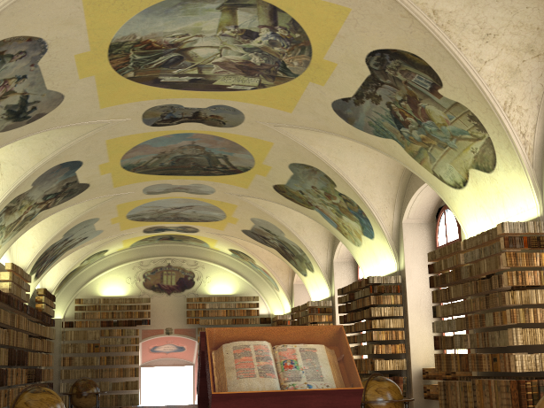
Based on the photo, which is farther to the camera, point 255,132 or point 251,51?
point 255,132

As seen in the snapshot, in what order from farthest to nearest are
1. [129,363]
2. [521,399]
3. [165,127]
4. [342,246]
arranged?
[129,363]
[342,246]
[165,127]
[521,399]

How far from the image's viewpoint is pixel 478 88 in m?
13.0

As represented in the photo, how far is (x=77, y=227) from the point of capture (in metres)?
27.8

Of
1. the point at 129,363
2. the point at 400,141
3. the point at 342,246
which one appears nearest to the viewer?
the point at 400,141

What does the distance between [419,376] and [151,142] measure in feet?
30.2

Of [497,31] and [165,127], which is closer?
[497,31]

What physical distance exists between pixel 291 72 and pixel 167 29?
2.88m

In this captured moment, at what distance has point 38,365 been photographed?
94.6 ft

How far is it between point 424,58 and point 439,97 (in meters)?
1.09

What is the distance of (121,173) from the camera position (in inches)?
908

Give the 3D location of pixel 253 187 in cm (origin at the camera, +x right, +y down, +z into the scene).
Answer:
(-57, -53, 2485)

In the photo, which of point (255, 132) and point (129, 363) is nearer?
point (255, 132)

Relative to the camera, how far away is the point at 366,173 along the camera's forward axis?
20.2 m

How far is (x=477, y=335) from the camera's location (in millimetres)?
14061

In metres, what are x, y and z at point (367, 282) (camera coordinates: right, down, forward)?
(2.51, 2.08, 20.70)

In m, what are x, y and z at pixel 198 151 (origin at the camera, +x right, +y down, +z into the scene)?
(-2.06, -1.45, 21.82)

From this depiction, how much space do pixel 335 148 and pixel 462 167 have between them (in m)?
4.75

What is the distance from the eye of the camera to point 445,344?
50.6ft

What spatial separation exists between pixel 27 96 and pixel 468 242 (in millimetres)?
8664

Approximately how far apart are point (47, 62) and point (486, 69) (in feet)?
24.6

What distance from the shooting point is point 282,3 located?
12852mm

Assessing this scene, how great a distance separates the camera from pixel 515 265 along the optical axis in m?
12.7
